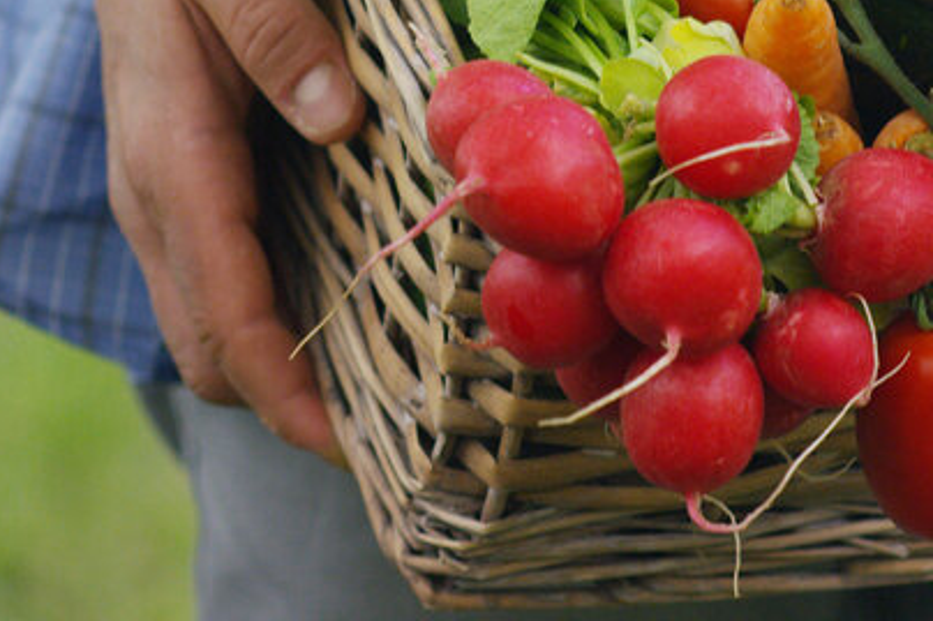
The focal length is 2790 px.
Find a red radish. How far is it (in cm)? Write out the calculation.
Location: (527, 185)
Edge pixels: (299, 345), (610, 148)
Apparent span = √((610 − 299)² + (345 − 148)²) = 368 px
Physical span ≈ 9.4 cm
Depth = focal length × physical span ÷ apparent span = 2790 × 9.4 ÷ 368 = 71.3 cm
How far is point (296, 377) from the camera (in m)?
0.919
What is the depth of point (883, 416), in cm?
74.7
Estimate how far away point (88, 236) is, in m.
1.077
